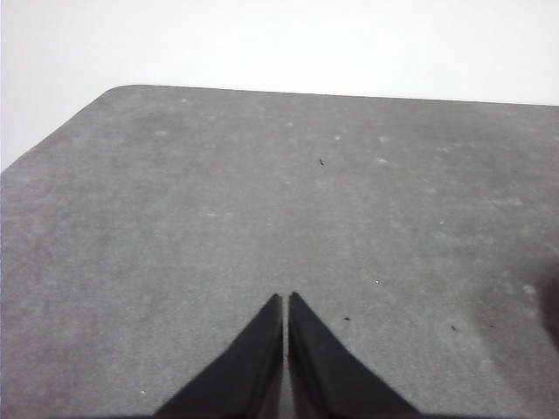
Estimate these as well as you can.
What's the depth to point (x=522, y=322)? 0.280m.
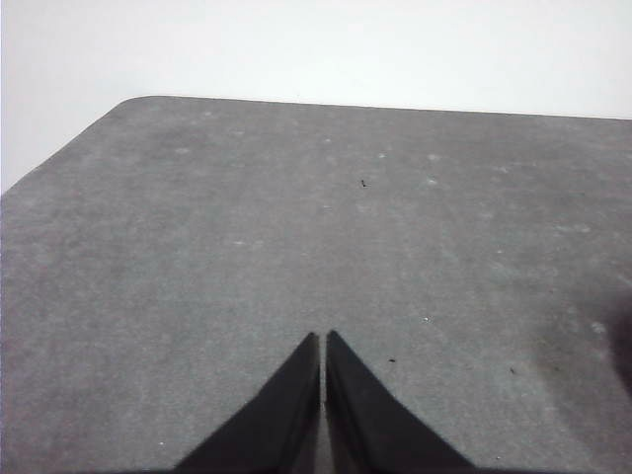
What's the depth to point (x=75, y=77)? 0.679m.
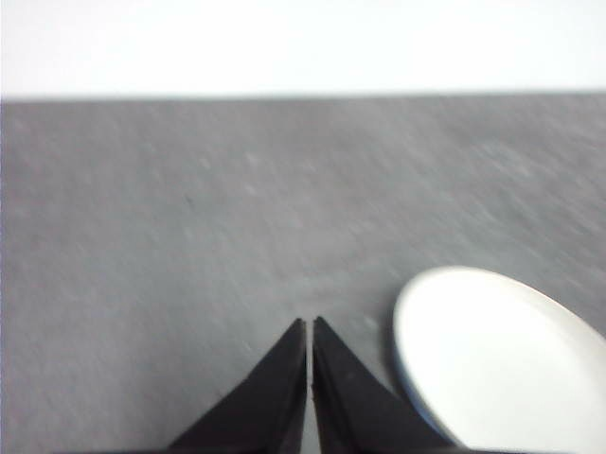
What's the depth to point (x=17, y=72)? 0.621m.
